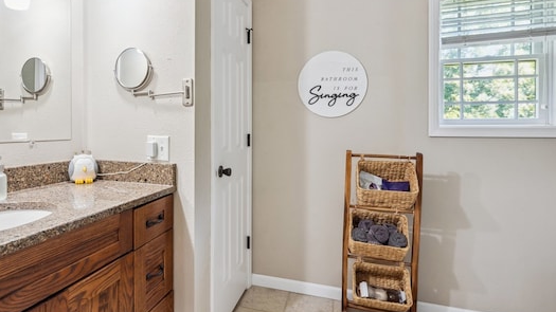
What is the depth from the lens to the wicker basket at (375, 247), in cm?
167.9
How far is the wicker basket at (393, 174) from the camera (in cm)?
166.5
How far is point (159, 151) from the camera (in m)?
1.43
